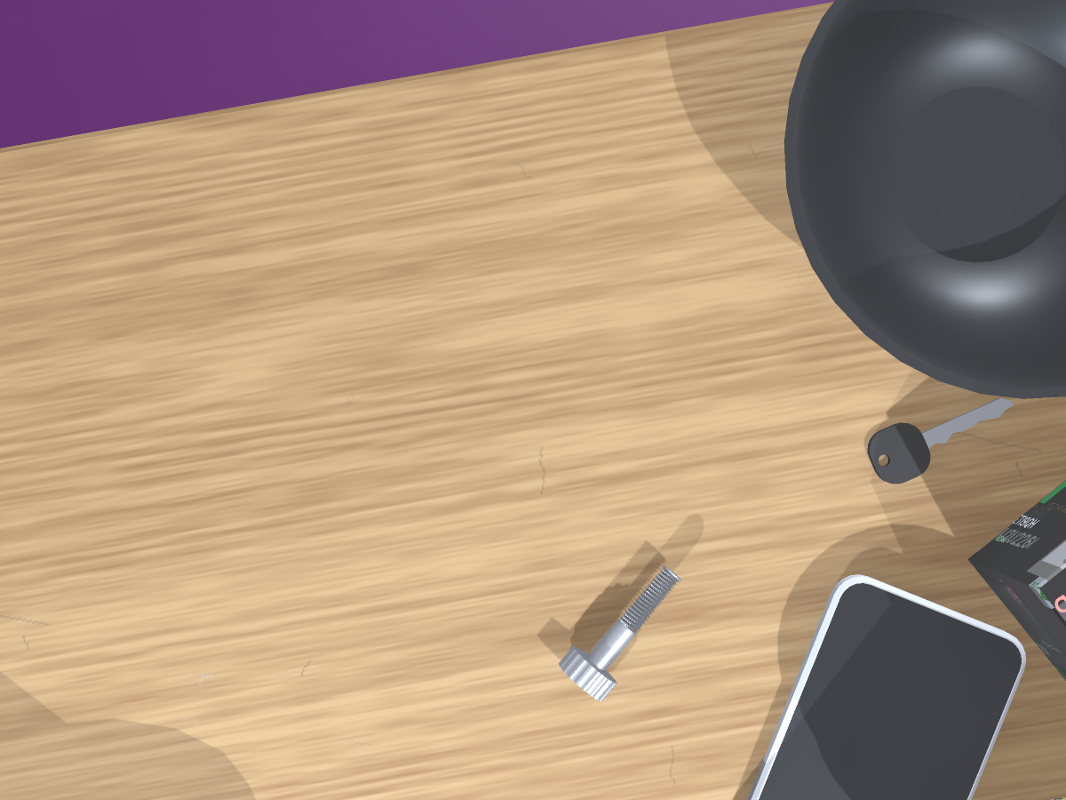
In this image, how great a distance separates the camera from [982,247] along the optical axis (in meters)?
0.515

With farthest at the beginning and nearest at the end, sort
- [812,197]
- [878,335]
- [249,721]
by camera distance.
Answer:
[249,721]
[812,197]
[878,335]

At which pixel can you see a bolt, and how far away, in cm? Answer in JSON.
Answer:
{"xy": [616, 640], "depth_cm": 50.8}

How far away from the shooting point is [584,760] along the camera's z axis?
20.54 inches

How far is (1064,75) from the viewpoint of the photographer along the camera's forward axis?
50.9cm

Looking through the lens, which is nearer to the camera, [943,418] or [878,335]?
[878,335]

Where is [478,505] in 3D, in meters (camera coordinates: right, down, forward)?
(-0.019, 0.036, 0.520)

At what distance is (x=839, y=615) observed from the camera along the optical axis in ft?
1.682

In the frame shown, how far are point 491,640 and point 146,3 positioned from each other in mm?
881

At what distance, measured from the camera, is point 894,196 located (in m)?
0.514

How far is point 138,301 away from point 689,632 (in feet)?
0.718

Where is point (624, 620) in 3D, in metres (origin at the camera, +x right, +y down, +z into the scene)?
(0.031, 0.073, 0.510)

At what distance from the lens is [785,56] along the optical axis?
518 mm

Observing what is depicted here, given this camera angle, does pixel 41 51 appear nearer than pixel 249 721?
No

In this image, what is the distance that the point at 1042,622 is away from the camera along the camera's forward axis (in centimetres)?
48.0

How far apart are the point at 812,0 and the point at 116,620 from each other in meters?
0.905

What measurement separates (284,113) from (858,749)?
0.289 m

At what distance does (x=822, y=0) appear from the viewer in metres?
1.244
